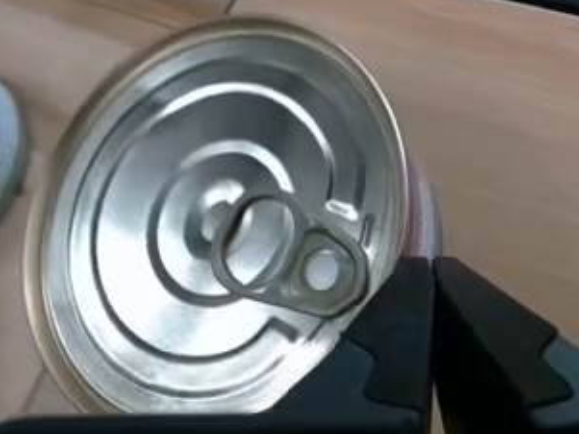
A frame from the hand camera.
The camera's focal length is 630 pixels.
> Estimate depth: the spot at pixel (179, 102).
15.4 cm
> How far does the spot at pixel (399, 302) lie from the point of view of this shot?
8.4 cm
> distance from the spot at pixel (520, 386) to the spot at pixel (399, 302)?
2.5 cm
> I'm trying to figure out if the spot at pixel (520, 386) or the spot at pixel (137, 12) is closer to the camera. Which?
The spot at pixel (520, 386)
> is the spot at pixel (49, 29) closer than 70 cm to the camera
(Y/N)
Y
